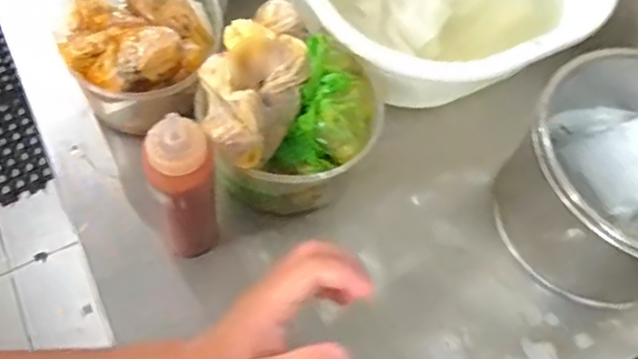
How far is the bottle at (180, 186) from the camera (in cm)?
43.9
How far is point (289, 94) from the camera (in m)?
0.425
